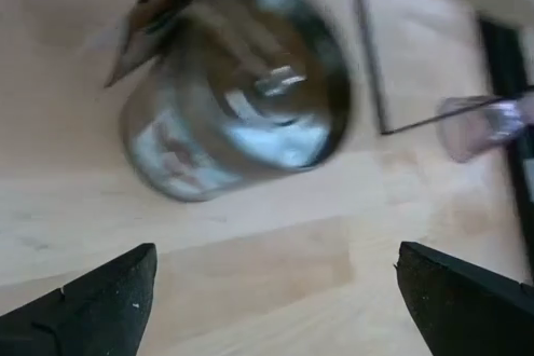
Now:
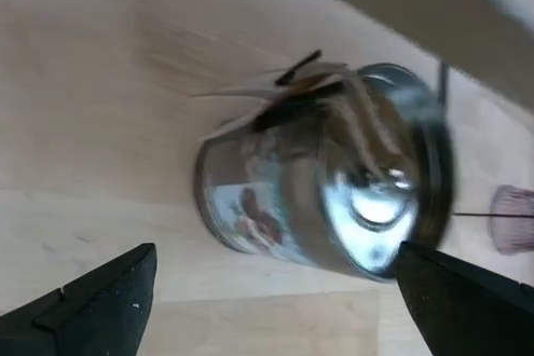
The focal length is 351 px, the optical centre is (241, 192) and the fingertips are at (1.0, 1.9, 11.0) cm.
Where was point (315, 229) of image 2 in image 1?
[219, 135]
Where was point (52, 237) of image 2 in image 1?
out of view
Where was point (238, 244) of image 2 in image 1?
[176, 188]
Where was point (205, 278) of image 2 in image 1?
[160, 233]
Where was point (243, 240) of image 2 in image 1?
[175, 180]
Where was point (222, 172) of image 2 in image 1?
[136, 119]
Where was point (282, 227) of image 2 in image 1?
[191, 146]
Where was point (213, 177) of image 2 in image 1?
[132, 129]
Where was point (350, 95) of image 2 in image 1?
out of view
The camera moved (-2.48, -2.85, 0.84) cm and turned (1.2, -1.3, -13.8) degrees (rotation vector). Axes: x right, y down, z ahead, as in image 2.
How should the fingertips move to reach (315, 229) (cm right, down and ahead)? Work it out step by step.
Same point in image 1: (219, 135)
Lens distortion: small
With the camera's turn undone = (219, 135) rotated by (-1.2, 1.3, 13.8) degrees = (240, 140)
Shift in y = 140 - 229 = -89 px
Pixels from centre = 140 - 192 = -52 px
Depth = (focal length × move down - pixels from centre × move ahead) / shift = (351 × (-2.85) - (-52) × 0.84) / (-89) = (-1000.35 - (-43.68)) / (-89) = -956.67 / (-89) = 10.7 cm
Right of the camera = (x - centre x) × depth / focal length = (315 - 241) × 10.7 / 351 = 2.3 cm
Down from the camera = (y - centre y) × depth / focal length = (229 - 192) × 10.7 / 351 = 1.1 cm
From the fingertips = (right, down, depth) - fingertips = (2.3, 1.1, 10.7) - (1.0, 1.9, 11.0) = (1.3, -0.8, -0.3) cm
Is that point where the fingertips would close? yes
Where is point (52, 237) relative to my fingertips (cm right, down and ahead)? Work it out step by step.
Same point in image 1: out of view, so can't triangulate
Estimated depth ≈ 14.5 cm
Right of the camera = (x - centre x) × depth / focal length = (52 - 241) × 14.5 / 351 = -7.8 cm
Down from the camera = (y - centre y) × depth / focal length = (237 - 192) × 14.5 / 351 = 1.9 cm
From the fingertips = (right, down, depth) - fingertips = (-7.8, 1.9, 14.5) - (1.0, 1.9, 11.0) = (-8.8, 0.0, 3.5) cm
Is that point where the fingertips would close? no
